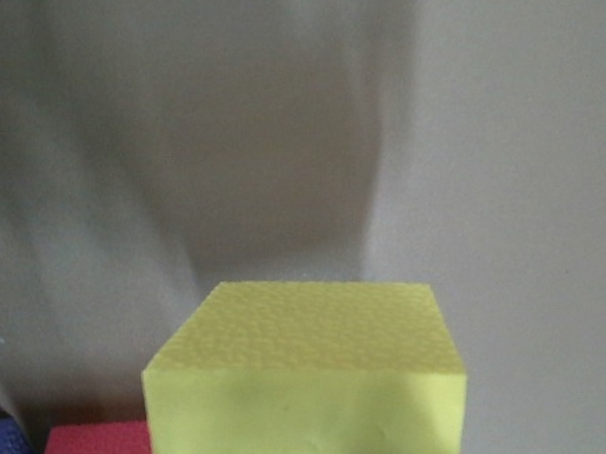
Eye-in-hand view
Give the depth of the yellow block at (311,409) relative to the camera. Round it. 4 inches
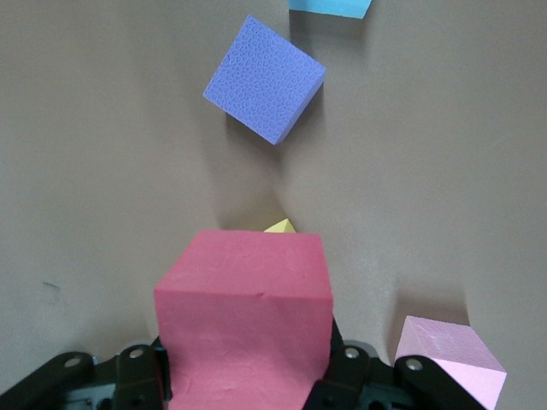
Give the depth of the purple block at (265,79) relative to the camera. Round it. 9 inches
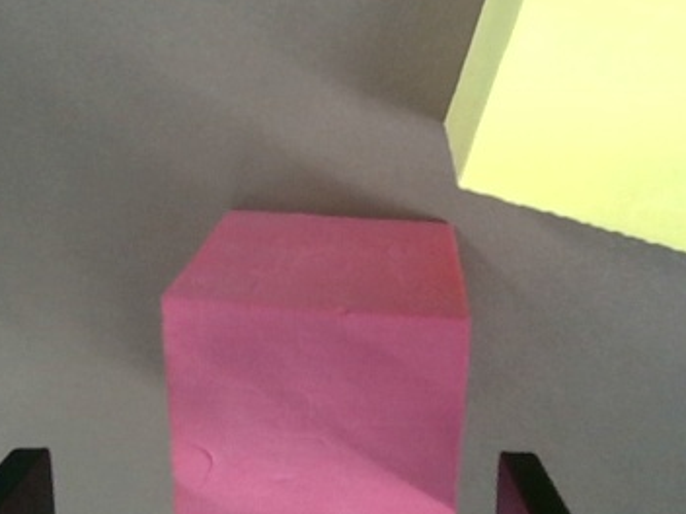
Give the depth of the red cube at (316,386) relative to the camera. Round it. 6 inches
